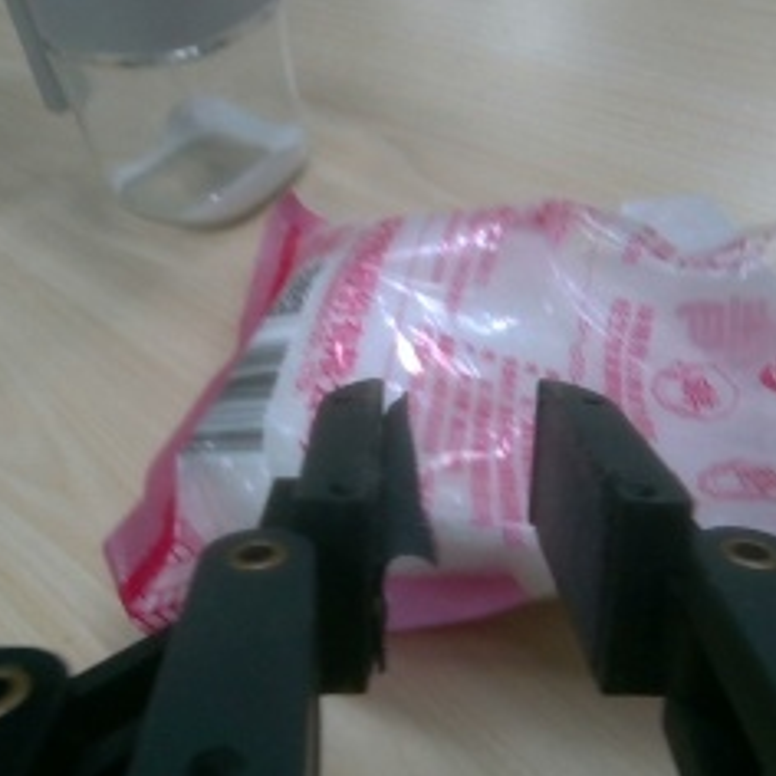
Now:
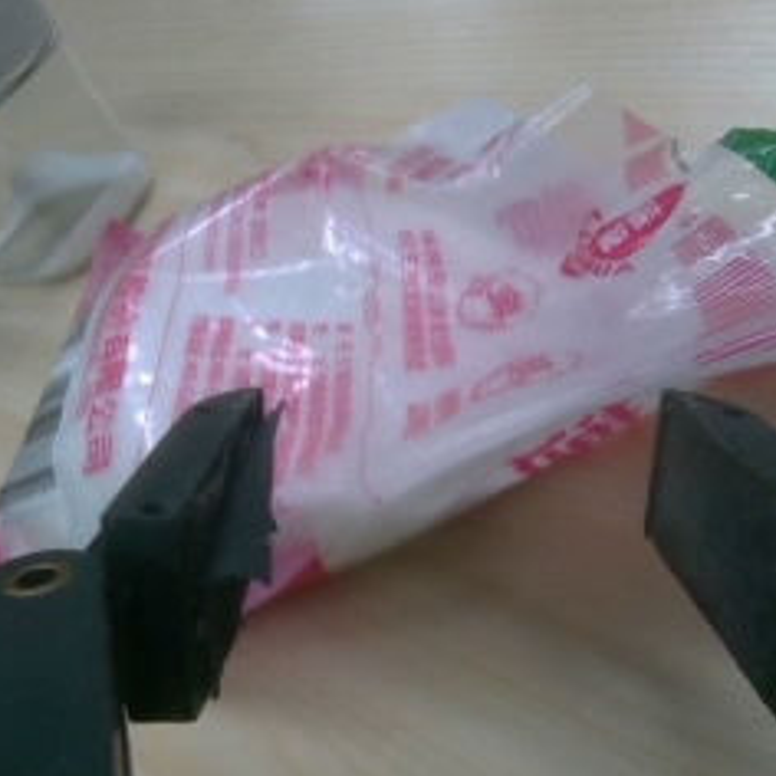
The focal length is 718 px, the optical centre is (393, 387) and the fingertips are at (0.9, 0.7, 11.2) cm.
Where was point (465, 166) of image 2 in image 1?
[691, 257]
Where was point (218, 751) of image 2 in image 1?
[350, 743]
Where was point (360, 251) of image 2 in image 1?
[573, 305]
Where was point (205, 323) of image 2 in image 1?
[429, 335]
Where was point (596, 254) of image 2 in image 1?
out of view
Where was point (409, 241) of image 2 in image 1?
[622, 310]
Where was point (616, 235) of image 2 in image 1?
out of view
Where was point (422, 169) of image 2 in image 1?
[657, 249]
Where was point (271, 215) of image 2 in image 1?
[501, 248]
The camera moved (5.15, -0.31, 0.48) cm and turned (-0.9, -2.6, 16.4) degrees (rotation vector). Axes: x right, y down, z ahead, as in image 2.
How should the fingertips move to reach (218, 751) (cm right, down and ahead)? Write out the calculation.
Match in image 1: (350, 743)
Lens distortion: small
With the camera's turn undone = (350, 743) rotated by (0.9, 2.6, -16.4) degrees = (482, 723)
Shift in x = 482 - 218 = 264 px
Pixels from centre = 482 - 393 = 89 px
Depth = (focal length · move right - pixels from centre · move ahead) / shift = (718 · 5.15 - 89 · 0.48) / 264 = (3697.7 - 42.72) / 264 = 3654.98 / 264 = 13.8 cm
Right of the camera = (x - centre x) · depth / focal length = (218 - 393) · 13.8 / 718 = -3.4 cm
Down from the camera = (y - centre y) · depth / focal length = (751 - 387) · 13.8 / 718 = 7.0 cm
Offset = (right, down, depth) - fingertips = (-3.4, 7.0, 13.8) - (0.9, 0.7, 11.2) = (-4.3, 6.3, 2.6) cm
Is that point where the fingertips would close? no
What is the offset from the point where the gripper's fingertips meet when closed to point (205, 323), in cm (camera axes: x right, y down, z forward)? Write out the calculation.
Match in image 1: (429, 335)
Lens distortion: small
With the camera's turn undone = (429, 335) rotated by (0.9, 2.6, -16.4) degrees = (444, 311)
Shift in x = 444 - 205 = 239 px
Pixels from centre = 444 - 393 = 51 px
Depth = (focal length · move right - pixels from centre · move ahead) / shift = (718 · 5.15 - 51 · 0.48) / 239 = (3697.7 - 24.48) / 239 = 3673.22 / 239 = 15.4 cm
Right of the camera = (x - centre x) · depth / focal length = (205 - 393) · 15.4 / 718 = -4.0 cm
Down from the camera = (y - centre y) · depth / focal length = (323 - 387) · 15.4 / 718 = -1.4 cm
Offset = (right, down, depth) - fingertips = (-4.0, -1.4, 15.4) - (0.9, 0.7, 11.2) = (-4.9, -2.1, 4.2) cm
Is that point where the fingertips would close? no
